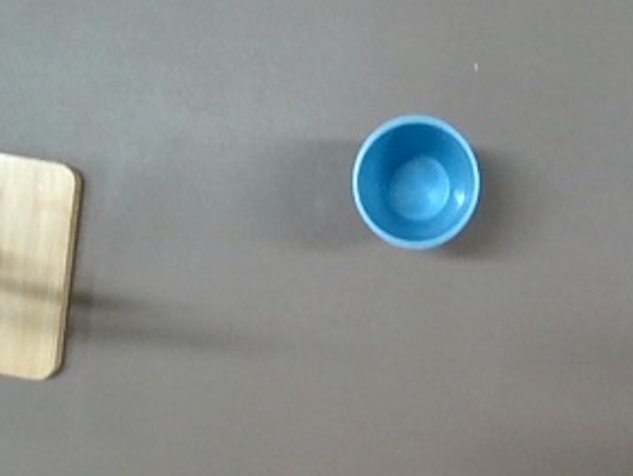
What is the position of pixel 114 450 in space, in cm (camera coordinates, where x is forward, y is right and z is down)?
(66.1, -15.2, 16.3)

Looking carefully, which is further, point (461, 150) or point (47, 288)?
point (47, 288)

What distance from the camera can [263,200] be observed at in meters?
0.64

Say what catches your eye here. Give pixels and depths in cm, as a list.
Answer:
- cup [417, 180]: 61.5 cm

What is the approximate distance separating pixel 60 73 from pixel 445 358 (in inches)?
13.66

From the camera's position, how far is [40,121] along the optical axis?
661mm

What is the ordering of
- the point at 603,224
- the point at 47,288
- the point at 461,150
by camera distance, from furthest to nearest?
the point at 47,288 → the point at 603,224 → the point at 461,150

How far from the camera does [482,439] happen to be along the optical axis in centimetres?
62.6

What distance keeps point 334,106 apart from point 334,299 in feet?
0.46

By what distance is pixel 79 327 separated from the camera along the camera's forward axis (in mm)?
662

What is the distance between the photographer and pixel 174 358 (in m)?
0.65

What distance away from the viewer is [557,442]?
619 millimetres

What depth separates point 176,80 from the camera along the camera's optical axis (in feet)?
2.13

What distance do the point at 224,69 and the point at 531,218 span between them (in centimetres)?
24.7

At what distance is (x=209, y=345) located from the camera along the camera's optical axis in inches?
25.59

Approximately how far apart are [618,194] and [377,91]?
0.19 meters

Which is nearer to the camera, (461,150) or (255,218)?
(461,150)

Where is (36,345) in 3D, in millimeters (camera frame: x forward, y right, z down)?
(655, -204, 81)
